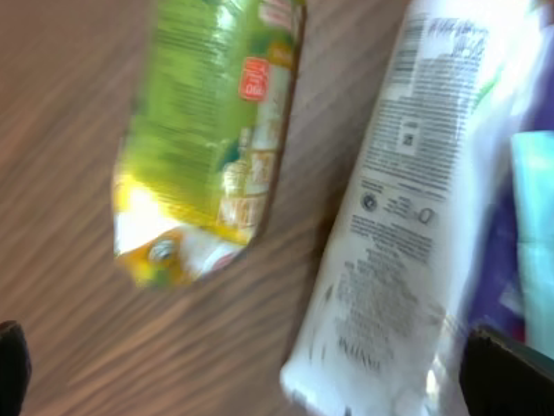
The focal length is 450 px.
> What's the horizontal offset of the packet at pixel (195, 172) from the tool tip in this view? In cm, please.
1.9 cm to the left
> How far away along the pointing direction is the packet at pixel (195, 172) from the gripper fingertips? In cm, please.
9.3 cm
